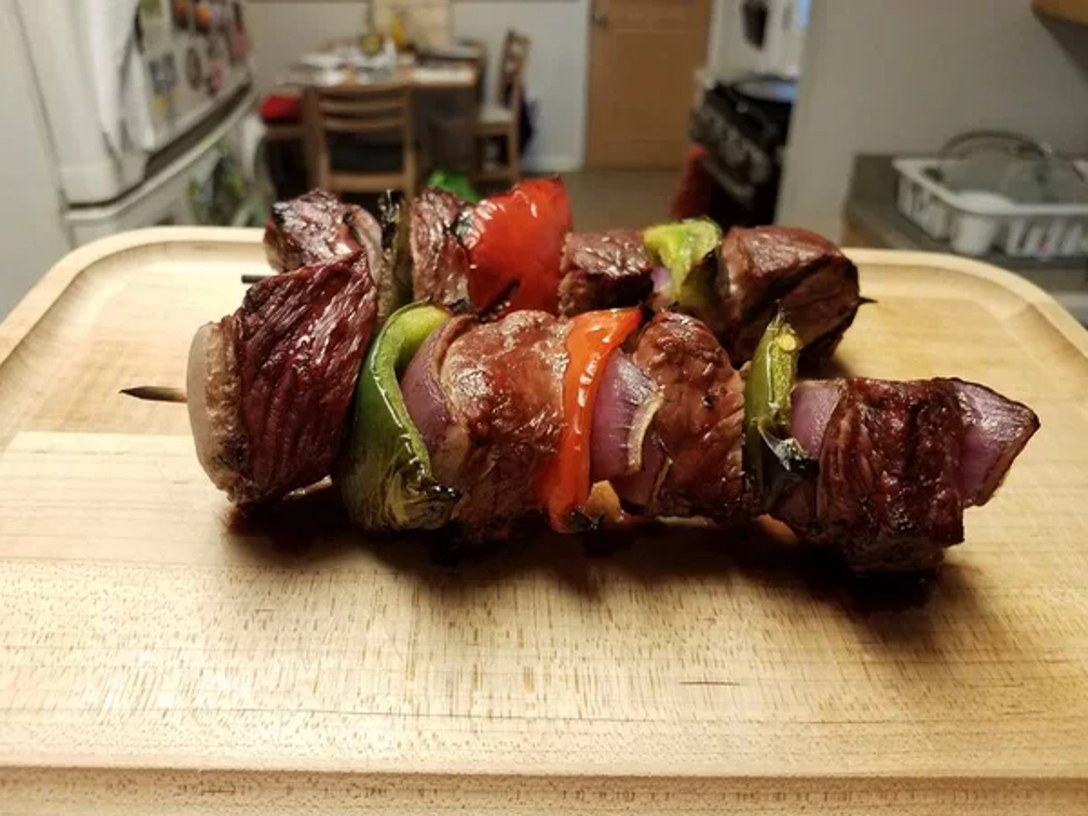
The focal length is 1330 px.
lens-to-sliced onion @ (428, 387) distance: 13 inches.
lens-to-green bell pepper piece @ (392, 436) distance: 12 inches.
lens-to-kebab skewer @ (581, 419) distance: 13 inches.
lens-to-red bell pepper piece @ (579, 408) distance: 13 inches.
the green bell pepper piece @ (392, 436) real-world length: 2 inches.
